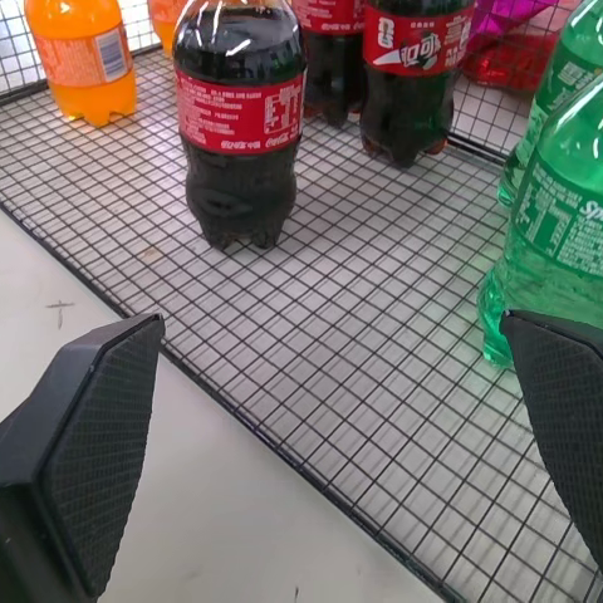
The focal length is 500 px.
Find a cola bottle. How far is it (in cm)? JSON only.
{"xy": [416, 38], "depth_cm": 27.2}
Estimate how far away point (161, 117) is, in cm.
38.5
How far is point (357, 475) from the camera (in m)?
0.20
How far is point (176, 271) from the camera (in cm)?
27.3
